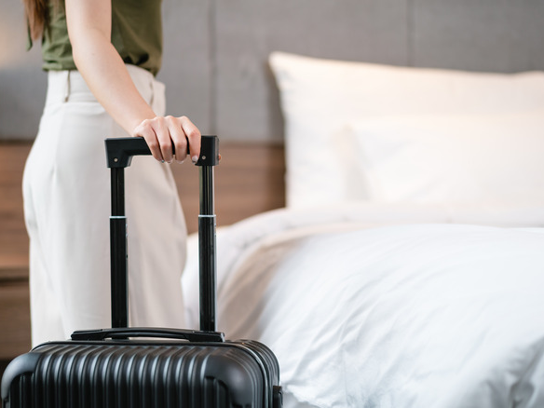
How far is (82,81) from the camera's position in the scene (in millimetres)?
1311

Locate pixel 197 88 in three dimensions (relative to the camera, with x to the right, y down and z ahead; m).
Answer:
(-0.26, -0.41, 2.46)

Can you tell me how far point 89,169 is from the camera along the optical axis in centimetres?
127

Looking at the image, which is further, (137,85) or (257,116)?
(257,116)

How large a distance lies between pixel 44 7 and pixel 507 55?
2034 mm

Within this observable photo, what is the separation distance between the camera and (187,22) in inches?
96.4

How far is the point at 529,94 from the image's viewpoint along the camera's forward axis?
260 centimetres

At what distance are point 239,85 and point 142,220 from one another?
130 cm

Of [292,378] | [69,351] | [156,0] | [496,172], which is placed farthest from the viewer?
[496,172]

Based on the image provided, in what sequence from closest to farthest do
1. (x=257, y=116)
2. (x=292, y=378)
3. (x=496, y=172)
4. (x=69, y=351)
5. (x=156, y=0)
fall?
(x=69, y=351) → (x=292, y=378) → (x=156, y=0) → (x=496, y=172) → (x=257, y=116)

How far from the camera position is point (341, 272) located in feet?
3.89

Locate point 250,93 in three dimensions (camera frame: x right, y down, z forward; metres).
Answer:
(-0.08, -0.40, 2.51)

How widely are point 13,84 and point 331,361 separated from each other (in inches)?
62.6

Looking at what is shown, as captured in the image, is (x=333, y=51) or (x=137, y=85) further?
(x=333, y=51)

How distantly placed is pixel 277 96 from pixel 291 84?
0.37ft

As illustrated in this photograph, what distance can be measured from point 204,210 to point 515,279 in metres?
0.41

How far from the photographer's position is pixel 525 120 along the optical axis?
2217 mm

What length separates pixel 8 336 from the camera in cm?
186

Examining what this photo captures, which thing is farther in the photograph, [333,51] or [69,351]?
[333,51]

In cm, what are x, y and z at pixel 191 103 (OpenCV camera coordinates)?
(-28, -35, 245)

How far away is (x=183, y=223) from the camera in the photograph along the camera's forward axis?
1426 millimetres

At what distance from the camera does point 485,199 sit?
6.61 ft

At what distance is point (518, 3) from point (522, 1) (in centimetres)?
2
